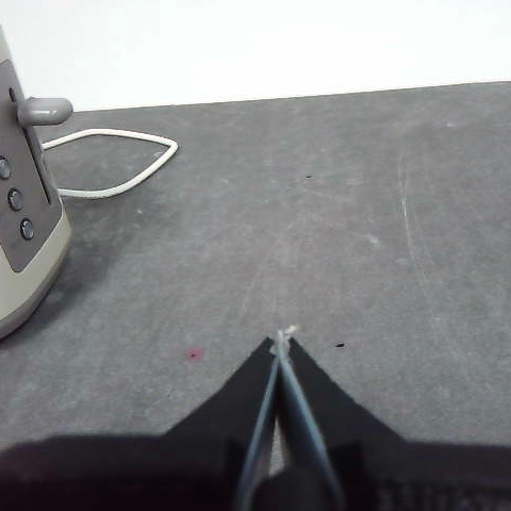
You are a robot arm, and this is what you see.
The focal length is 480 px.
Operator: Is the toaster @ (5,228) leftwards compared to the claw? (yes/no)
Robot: Yes
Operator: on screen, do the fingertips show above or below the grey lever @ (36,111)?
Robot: The fingertips appear below the grey lever @ (36,111) in the picture.
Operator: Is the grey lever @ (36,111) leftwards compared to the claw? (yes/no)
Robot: Yes
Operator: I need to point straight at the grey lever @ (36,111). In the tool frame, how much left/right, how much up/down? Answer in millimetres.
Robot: Move 152 millimetres left and 47 millimetres up.
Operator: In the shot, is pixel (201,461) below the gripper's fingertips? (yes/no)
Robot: Yes.
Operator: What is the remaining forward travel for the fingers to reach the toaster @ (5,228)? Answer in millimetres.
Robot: I'd say 155 millimetres.
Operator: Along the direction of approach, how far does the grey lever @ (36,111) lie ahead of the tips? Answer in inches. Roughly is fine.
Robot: 8 inches forward.
